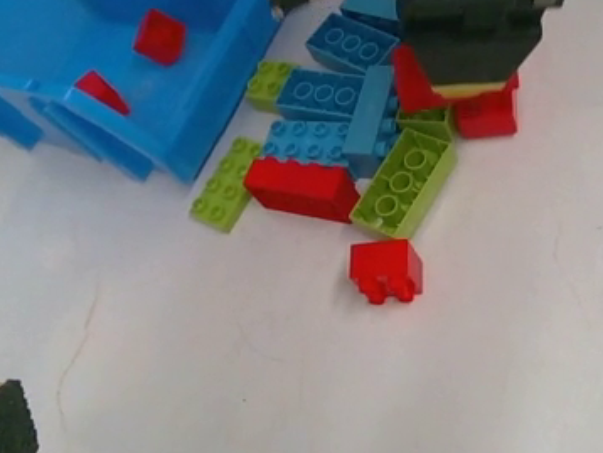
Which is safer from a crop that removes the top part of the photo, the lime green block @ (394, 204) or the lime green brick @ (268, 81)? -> The lime green block.
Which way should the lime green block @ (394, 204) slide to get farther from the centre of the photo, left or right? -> Right.
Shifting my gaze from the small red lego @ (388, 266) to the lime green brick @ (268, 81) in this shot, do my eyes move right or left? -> Left.
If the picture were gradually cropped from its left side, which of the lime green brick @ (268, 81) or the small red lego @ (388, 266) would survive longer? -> The small red lego.
